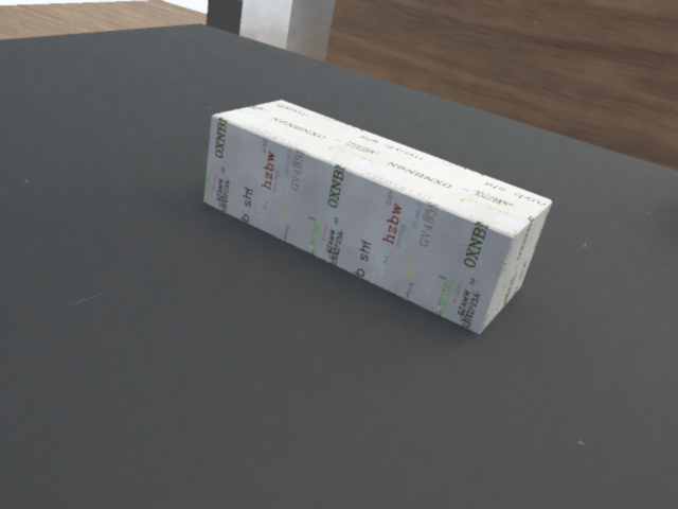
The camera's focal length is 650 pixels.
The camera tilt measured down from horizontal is 28°.
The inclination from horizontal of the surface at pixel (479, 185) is 0°.
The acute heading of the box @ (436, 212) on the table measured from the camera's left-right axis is 33°.
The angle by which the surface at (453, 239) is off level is 90°.
